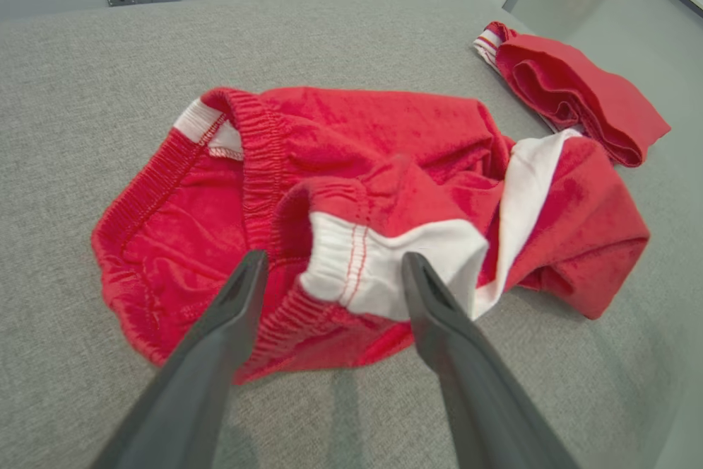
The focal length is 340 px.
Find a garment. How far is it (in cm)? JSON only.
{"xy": [340, 179], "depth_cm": 10.7}
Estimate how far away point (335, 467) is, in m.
0.138
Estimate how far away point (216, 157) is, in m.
0.174
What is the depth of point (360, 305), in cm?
10.0
